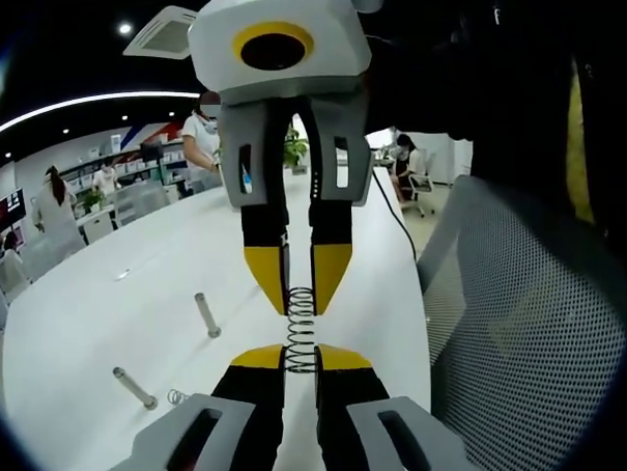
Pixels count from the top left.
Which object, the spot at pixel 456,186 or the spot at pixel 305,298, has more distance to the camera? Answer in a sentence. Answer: The spot at pixel 456,186 is further away.
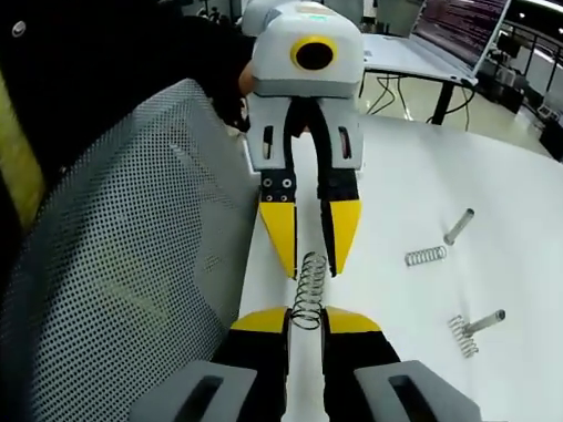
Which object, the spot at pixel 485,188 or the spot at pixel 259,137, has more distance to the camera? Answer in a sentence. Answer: The spot at pixel 485,188 is further away.
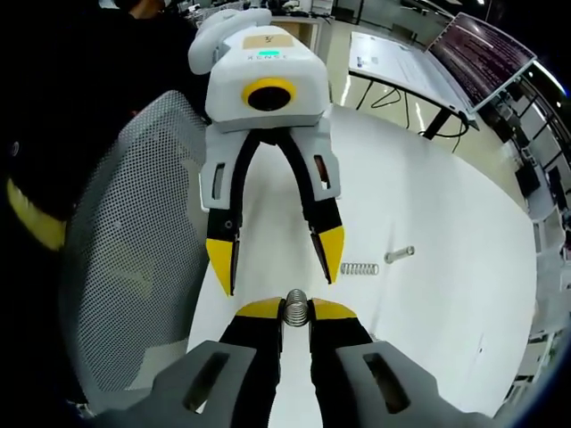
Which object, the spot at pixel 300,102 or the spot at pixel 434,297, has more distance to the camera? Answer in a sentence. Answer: The spot at pixel 434,297 is further away.
